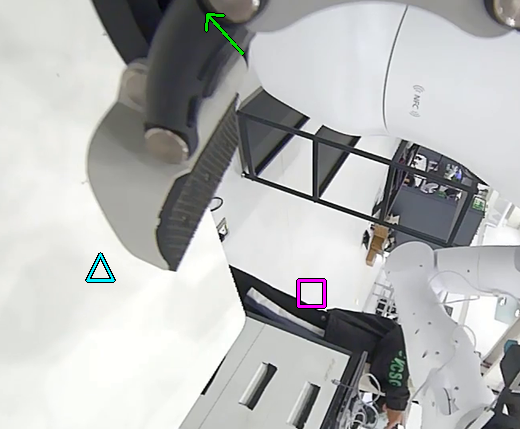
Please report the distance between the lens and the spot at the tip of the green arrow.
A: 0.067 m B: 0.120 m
A
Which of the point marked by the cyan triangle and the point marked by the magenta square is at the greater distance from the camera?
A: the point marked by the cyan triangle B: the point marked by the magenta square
B
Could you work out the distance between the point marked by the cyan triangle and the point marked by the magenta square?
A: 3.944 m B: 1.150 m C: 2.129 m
A
